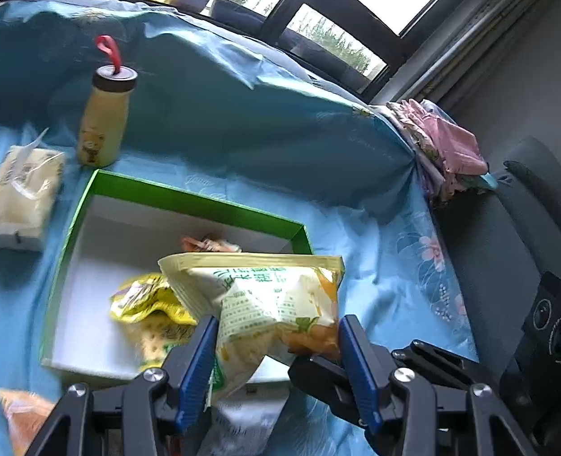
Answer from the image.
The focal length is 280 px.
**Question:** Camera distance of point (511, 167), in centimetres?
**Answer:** 78.1 cm

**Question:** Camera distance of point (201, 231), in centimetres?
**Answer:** 33.5 cm

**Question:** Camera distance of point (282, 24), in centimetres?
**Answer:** 91.3 cm

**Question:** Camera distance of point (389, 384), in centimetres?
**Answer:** 7.0 cm

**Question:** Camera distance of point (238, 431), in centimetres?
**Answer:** 16.8 cm

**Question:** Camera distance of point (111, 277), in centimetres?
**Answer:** 24.7 cm

